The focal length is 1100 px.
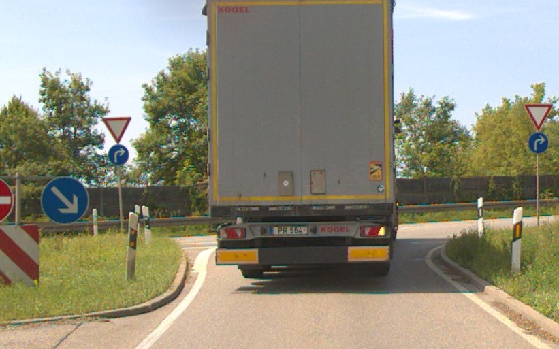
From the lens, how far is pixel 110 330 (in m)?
11.4

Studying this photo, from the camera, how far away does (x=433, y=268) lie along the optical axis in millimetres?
18789

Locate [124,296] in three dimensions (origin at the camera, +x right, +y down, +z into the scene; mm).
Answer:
(-1812, 1380, 13242)

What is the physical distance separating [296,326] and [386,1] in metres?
6.95

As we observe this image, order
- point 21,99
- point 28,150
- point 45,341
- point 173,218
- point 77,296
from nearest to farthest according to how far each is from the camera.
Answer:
point 45,341 < point 77,296 < point 173,218 < point 28,150 < point 21,99

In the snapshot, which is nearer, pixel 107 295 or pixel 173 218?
pixel 107 295

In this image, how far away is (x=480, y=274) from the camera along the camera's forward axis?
53.1ft

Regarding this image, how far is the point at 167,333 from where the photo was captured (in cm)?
1113

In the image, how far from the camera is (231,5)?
589 inches

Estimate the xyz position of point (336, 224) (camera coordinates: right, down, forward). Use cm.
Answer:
(94, 78, 1831)

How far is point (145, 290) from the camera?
13.9 meters

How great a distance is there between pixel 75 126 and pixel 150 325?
150 ft

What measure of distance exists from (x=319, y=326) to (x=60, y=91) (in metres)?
47.6

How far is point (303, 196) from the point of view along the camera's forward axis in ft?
48.5

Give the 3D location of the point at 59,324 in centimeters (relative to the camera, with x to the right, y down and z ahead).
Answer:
(-232, 152, 1197)

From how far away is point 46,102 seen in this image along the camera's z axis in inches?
2250

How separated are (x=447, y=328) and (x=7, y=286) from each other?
6054 mm

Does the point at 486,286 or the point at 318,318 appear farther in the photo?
the point at 486,286

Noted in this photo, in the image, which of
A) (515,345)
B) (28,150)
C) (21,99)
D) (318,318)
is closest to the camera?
(515,345)

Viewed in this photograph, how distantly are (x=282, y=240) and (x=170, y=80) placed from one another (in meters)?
46.2

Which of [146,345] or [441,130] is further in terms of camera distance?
[441,130]

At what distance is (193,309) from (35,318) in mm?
1893

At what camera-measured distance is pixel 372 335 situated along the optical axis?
10739 millimetres
